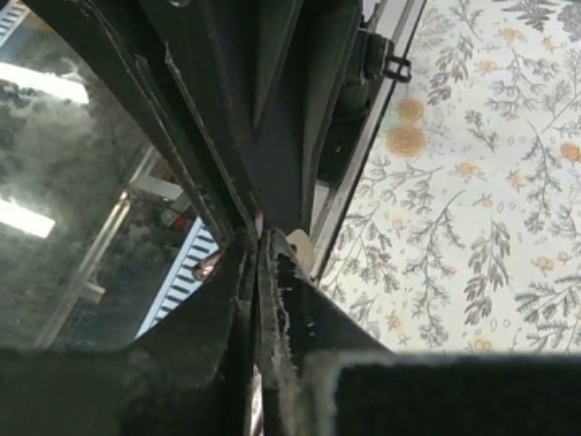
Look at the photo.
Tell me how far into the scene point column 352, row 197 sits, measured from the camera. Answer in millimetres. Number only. 628
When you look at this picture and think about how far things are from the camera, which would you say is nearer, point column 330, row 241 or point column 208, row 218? point column 208, row 218
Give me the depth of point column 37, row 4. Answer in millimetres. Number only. 146
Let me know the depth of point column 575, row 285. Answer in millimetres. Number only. 573
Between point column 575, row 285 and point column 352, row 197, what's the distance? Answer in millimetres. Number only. 213
